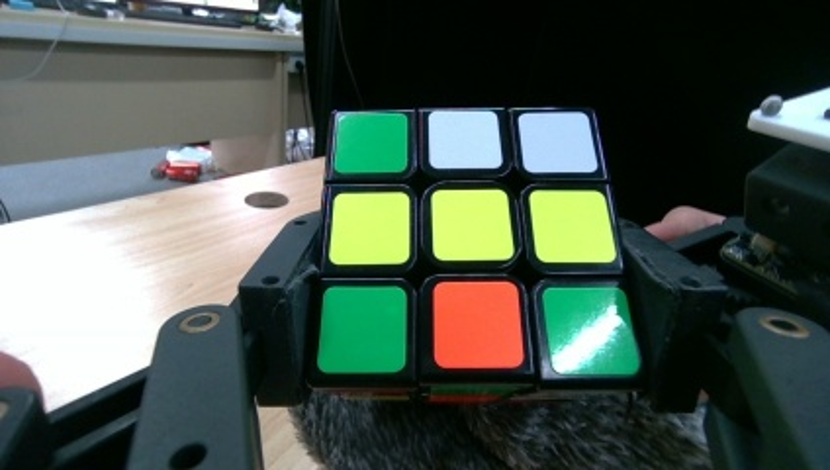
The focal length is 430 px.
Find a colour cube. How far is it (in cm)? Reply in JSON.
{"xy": [470, 312], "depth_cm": 8.5}
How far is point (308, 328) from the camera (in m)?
0.085
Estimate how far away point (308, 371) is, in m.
0.083
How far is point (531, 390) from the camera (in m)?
0.081
